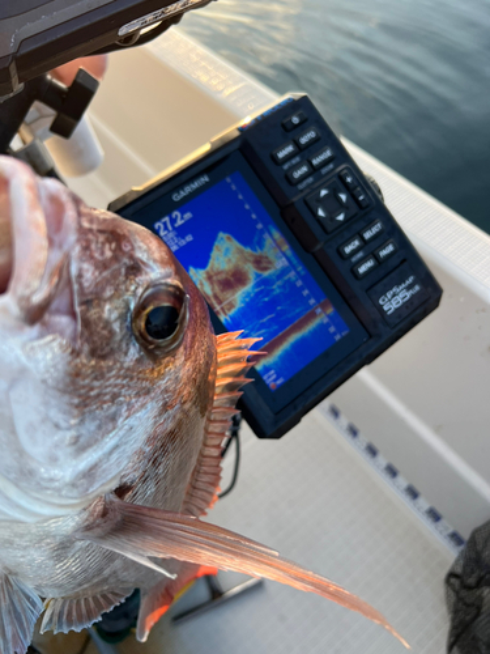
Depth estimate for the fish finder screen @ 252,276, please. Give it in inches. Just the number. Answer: 14.1
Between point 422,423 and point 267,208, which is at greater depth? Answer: point 422,423
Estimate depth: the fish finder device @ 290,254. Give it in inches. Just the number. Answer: 14.3
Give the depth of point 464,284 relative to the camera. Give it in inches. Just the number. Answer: 16.1
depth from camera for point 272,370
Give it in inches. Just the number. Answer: 13.8
